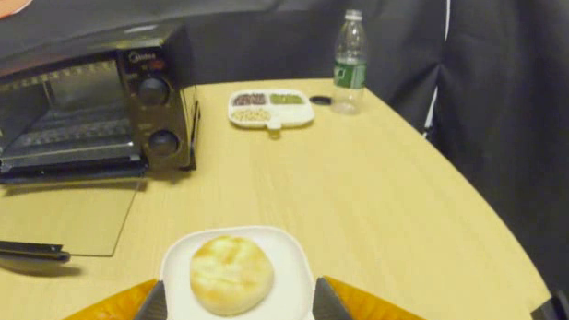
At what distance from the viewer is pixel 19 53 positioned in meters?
0.553

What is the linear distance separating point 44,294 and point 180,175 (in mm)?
255

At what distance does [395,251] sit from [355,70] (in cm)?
38.1

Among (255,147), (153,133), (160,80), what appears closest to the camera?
(160,80)

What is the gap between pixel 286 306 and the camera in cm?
23.2

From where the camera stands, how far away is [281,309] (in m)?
0.230

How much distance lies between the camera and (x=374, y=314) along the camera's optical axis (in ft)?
0.343

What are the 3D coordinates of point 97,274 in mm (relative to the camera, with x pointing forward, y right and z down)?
(238, -190, 136)

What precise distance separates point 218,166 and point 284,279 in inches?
8.52

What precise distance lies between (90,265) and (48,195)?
0.180 meters

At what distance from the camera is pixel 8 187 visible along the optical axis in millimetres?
332

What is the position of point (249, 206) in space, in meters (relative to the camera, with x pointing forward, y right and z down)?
(0.344, -0.041, 0.062)

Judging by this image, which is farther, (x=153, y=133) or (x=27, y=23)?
(x=27, y=23)

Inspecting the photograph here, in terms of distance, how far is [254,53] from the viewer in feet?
2.685

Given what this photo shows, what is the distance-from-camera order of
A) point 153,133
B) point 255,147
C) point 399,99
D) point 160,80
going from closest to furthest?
point 160,80, point 153,133, point 255,147, point 399,99

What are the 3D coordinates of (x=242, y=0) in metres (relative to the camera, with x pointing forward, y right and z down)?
(0.732, -0.102, -0.528)

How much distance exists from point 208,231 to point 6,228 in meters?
0.310

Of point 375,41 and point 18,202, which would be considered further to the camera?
point 375,41

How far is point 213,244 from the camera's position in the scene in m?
0.237

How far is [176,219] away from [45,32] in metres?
0.814

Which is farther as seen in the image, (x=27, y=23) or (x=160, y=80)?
(x=27, y=23)

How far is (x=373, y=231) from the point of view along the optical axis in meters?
0.316

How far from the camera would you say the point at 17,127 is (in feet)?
1.144
